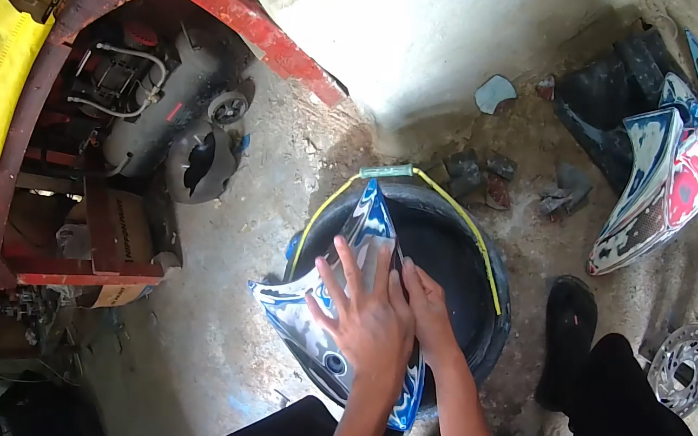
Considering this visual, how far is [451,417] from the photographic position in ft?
1.061

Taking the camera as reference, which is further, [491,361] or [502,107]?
[502,107]

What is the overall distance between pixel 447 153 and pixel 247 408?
863mm

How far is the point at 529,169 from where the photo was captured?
23.54 inches

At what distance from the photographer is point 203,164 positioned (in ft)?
3.145

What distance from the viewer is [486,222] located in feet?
2.089

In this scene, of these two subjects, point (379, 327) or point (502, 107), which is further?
point (502, 107)

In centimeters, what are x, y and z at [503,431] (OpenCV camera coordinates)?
(34.1, 44.1, 54.8)

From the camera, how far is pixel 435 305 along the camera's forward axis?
1.261 feet

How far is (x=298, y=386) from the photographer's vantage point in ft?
2.522

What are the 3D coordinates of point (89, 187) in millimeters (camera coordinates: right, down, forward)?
(-778, -125, 785)

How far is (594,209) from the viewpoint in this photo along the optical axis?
0.538m

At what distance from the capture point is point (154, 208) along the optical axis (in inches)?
39.80

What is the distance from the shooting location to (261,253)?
84.6 cm

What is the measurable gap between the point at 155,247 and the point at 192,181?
272 millimetres

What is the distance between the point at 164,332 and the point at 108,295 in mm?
275

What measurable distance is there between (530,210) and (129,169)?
1051 millimetres

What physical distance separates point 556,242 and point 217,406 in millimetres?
1033

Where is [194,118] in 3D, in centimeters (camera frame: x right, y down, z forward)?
(-43.8, -30.2, 86.3)

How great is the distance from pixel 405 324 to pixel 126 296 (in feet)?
3.045
